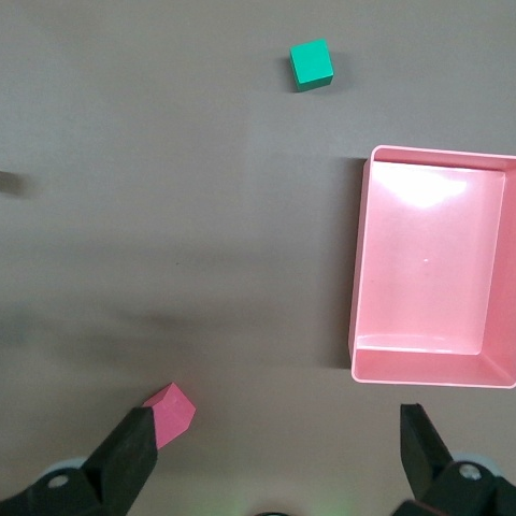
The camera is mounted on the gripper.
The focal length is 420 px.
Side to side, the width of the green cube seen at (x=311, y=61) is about 5.0 centimetres.
